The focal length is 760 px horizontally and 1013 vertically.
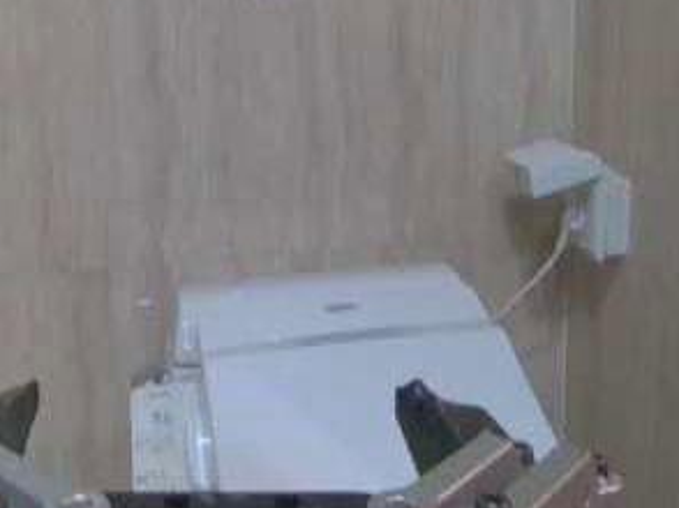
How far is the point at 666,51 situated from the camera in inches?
45.54

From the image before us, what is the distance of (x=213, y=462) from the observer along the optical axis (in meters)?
0.84

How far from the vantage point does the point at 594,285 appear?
4.377ft

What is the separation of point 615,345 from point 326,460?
0.65 m

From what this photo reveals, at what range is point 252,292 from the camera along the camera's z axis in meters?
1.07

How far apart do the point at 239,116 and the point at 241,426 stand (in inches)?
17.97

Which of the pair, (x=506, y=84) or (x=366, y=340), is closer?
(x=366, y=340)

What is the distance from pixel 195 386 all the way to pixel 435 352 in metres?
0.30

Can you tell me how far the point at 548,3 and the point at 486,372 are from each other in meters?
0.57

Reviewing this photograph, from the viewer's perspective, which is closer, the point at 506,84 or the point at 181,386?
the point at 181,386

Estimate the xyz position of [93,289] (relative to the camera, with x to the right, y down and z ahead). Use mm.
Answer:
(-397, 46, 1171)

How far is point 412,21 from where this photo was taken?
49.10 inches

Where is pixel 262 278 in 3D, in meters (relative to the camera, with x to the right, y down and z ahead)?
(-0.118, 0.027, 1.120)

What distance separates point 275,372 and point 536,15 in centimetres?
68.7

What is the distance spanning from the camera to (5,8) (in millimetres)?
1074

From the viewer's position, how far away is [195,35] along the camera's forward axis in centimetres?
115.1

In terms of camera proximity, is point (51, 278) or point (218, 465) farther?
point (51, 278)

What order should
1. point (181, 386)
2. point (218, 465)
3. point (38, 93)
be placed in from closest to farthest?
point (218, 465)
point (181, 386)
point (38, 93)

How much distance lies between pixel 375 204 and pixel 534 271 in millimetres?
298

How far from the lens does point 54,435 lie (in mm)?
1188

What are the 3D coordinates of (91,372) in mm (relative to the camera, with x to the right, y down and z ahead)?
(-405, 148, 1191)

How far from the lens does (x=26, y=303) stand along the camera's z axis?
1148 mm

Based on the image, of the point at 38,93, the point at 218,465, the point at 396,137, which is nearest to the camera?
the point at 218,465
